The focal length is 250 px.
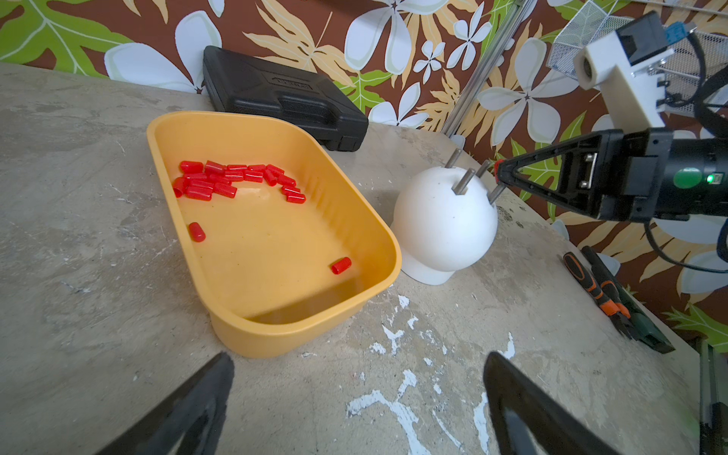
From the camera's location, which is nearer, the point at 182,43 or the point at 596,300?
the point at 182,43

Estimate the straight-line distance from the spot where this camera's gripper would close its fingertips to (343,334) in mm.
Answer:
140

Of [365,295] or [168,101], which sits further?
[168,101]

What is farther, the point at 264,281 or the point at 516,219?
the point at 516,219

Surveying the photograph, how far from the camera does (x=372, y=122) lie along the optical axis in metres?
0.640

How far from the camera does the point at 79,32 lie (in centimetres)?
34.2

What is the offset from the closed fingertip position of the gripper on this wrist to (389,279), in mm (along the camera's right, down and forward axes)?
(22, -9, 108)

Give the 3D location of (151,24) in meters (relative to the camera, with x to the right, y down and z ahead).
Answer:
(-0.306, -0.272, 0.371)

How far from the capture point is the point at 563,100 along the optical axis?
632 mm

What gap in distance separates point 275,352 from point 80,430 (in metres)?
0.101

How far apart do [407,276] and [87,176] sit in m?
0.337

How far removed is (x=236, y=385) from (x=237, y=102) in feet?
0.970

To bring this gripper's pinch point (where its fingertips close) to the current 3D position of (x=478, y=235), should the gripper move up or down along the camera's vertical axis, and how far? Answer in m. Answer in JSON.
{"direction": "up", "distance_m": 0.039}

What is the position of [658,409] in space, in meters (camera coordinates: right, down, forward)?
(0.371, 0.218, 0.318)

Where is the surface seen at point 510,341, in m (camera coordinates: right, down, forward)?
(0.175, 0.130, 0.301)

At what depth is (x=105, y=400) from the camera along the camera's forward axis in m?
0.147

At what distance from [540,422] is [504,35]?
91.0cm

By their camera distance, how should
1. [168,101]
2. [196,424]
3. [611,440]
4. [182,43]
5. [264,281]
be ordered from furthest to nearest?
1. [182,43]
2. [168,101]
3. [611,440]
4. [264,281]
5. [196,424]

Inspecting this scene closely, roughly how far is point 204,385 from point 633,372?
1.703 ft

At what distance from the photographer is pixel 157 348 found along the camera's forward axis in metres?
0.172

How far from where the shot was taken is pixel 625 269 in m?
0.575

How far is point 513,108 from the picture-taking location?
2.383 ft

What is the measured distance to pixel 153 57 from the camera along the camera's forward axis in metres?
0.395

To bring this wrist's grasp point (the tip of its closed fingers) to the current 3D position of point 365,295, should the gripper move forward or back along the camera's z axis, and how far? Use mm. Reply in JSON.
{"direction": "forward", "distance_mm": 88}

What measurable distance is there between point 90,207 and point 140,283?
0.297 feet

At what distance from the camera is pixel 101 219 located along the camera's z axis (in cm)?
21.7

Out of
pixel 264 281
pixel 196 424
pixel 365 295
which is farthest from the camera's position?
pixel 264 281
